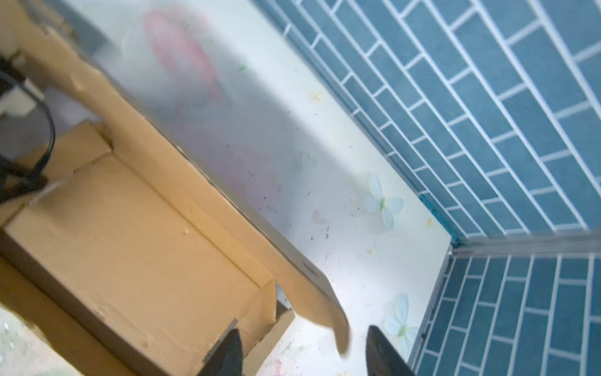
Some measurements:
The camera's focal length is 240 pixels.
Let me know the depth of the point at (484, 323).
Roughly 0.472m.
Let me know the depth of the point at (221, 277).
Roughly 0.341m.
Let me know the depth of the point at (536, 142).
Roughly 0.391m.
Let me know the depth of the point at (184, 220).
Roughly 0.339m.
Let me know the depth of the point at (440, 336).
Roughly 0.519m.
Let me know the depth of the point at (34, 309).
Roughly 0.241m.
